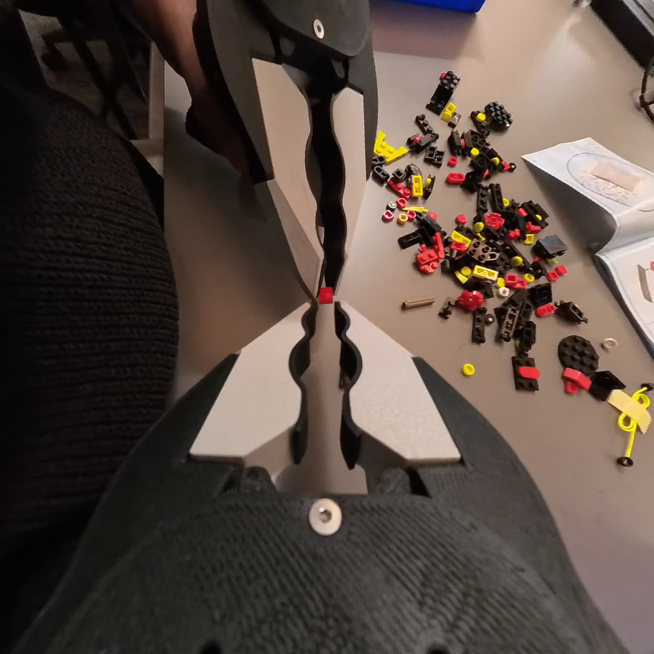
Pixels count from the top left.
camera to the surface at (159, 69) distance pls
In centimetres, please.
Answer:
Estimated at 23.2 centimetres.
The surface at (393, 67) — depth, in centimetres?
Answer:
27.4 centimetres.
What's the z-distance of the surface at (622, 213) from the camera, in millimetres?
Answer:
Around 227 millimetres.
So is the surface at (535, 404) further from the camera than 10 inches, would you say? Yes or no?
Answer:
no
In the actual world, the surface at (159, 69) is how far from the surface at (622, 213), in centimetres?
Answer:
Just about 40.6 centimetres.
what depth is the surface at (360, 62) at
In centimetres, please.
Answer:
Depth: 13.6 centimetres.
